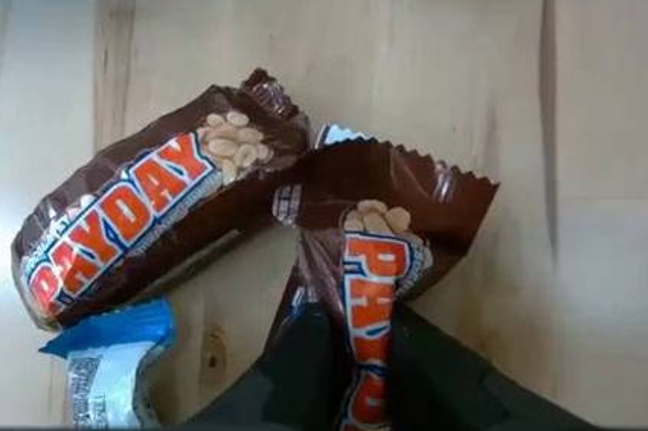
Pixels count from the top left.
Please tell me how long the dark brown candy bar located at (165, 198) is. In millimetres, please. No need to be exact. In real life, the dark brown candy bar located at (165, 198) is about 82 millimeters long.
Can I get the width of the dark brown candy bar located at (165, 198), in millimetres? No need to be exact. Measured across, the dark brown candy bar located at (165, 198) comes to 35 millimeters.
